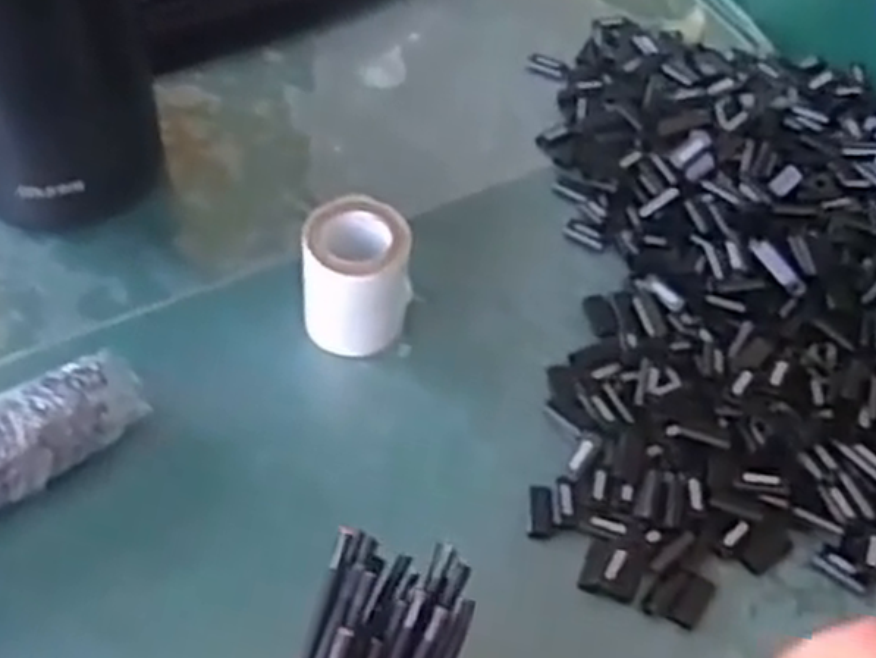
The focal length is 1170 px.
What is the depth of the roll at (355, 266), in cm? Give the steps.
Endpoints: (355, 194), (355, 359)
Real size ≈ 6.6 cm
Size in pixels = 359 - 194 = 165 px
Depth = focal length × real size / size in pixels = 1170 × 6.6 / 165 = 46.8 cm
